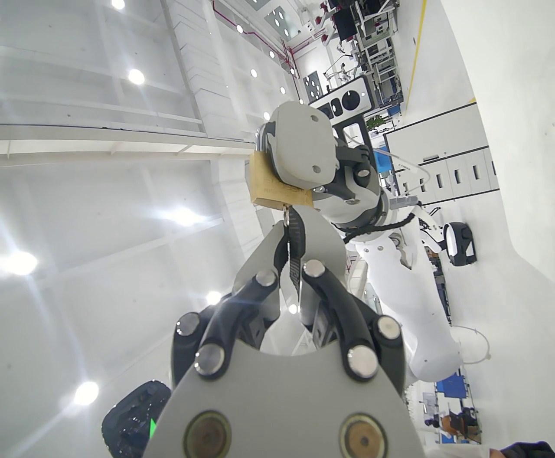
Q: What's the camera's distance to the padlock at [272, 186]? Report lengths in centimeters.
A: Roughly 12.5 cm from the viewpoint.
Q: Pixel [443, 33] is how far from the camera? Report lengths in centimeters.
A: The depth is 203.0 cm.
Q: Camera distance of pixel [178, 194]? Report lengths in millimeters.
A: I'd estimate 4203 mm.
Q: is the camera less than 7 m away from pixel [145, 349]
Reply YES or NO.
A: YES
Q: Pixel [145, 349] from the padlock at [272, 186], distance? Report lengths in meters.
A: Roughly 4.354 m in a straight line.
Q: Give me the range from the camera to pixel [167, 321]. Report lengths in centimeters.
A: I'd estimate 355.2 cm.
